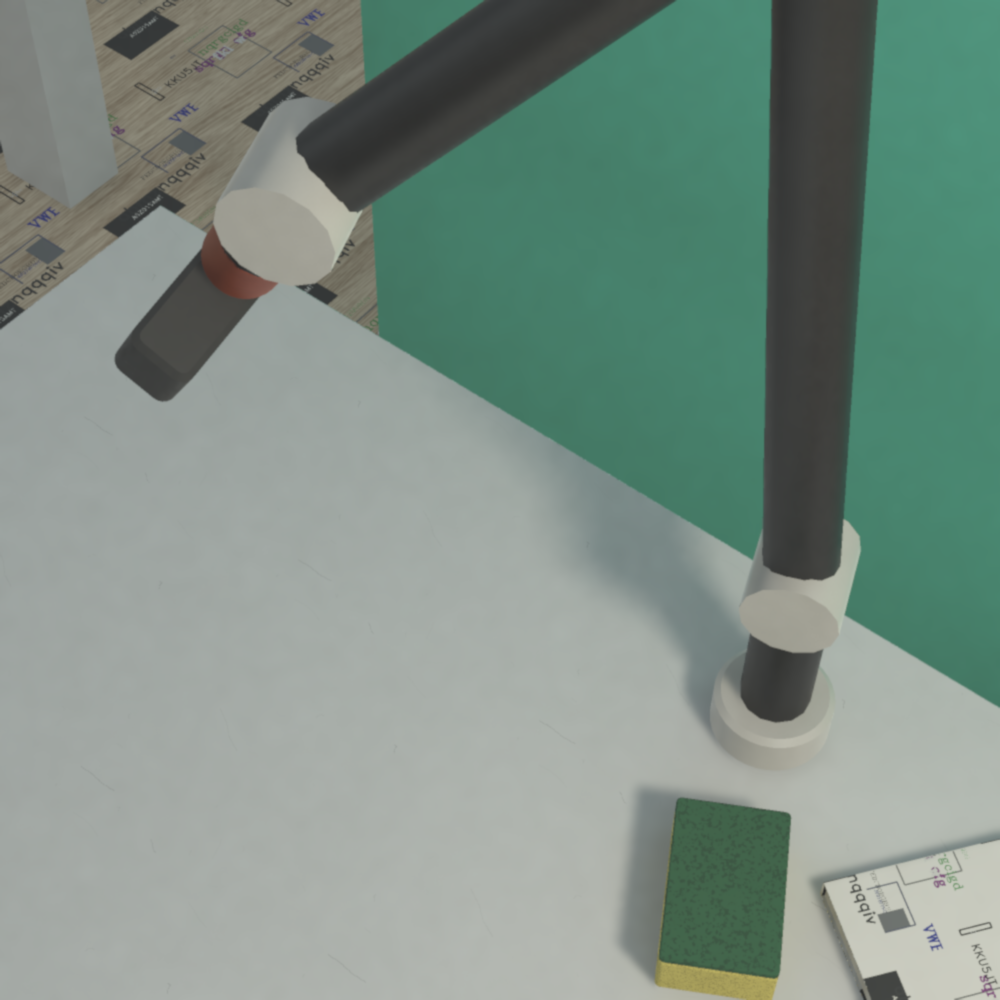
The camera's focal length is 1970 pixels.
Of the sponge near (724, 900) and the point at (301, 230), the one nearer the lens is the point at (301, 230).
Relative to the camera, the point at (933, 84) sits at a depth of 131.7cm.
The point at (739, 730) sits 121.7cm from the camera.
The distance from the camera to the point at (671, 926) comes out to 112.8cm.
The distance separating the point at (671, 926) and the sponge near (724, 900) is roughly 3.6cm.
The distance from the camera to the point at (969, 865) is 118.1cm.
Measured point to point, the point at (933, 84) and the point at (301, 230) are 60.8cm apart.
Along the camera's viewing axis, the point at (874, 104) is 136.1cm out.
